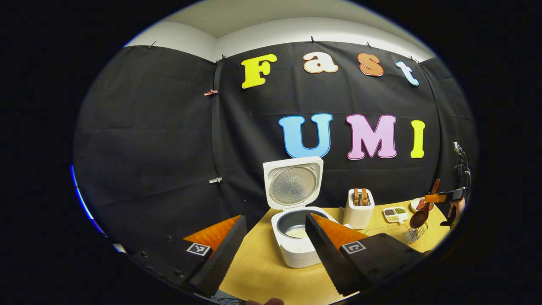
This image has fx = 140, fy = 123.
Input: which one is more distant the spot at pixel (215, 201) or the spot at pixel (272, 174)
Output: The spot at pixel (215, 201).
Input: Is it the case that the spot at pixel (374, 149) lies farther from the camera than the spot at pixel (228, 106)? Answer yes or no.
Output: No.
Input: What is the direct line distance between the spot at pixel (297, 92) and the spot at pixel (374, 149)? (Unit: inches)
Output: ~24.7 inches.
